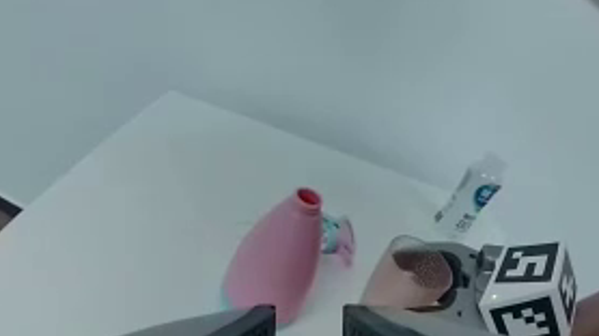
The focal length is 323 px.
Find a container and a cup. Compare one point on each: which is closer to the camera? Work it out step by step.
Container: at (274, 253), depth ≈ 26.6 cm
Cup: at (418, 276), depth ≈ 32.6 cm
Compare the depths: 26.6 < 32.6
Closer: container
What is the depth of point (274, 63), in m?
0.681
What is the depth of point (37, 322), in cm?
20.8
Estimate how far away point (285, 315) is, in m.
0.294
